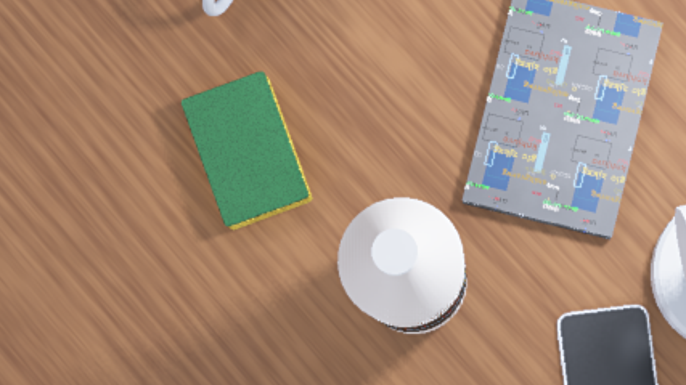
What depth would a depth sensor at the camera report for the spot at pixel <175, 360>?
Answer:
Around 1.42 m.
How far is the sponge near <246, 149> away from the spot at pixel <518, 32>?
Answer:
Around 0.25 m.
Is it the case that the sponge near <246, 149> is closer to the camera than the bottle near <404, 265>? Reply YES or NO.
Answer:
NO.
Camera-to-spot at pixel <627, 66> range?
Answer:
Around 1.39 m.
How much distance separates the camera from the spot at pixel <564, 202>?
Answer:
Around 1.38 m.
